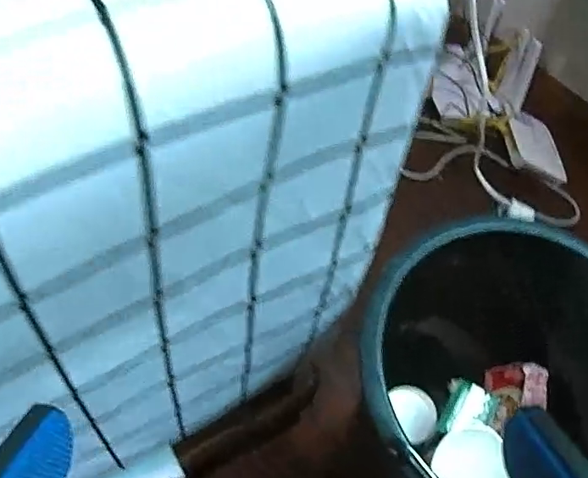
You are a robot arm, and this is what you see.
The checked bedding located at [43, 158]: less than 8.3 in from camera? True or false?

True.

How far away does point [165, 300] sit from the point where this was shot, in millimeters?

~194 mm.

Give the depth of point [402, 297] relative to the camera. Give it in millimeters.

~357 mm.

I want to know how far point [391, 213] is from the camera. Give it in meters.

~0.700 m.

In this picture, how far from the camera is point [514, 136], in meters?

~0.767 m.

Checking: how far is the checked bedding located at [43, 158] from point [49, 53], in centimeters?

~2.6 cm.

